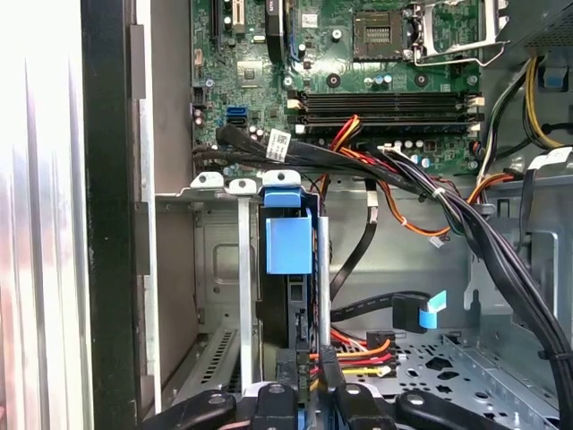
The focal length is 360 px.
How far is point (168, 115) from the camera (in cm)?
24.2
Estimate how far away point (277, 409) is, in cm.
9.7
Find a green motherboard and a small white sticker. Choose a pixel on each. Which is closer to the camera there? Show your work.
Green motherboard: at (235, 73), depth: about 30.1 cm
Small white sticker: at (279, 139), depth: about 22.6 cm
Comparison: 22.6 < 30.1
Closer: small white sticker
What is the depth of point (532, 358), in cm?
24.4
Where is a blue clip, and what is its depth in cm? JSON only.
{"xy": [436, 304], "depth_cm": 17.6}
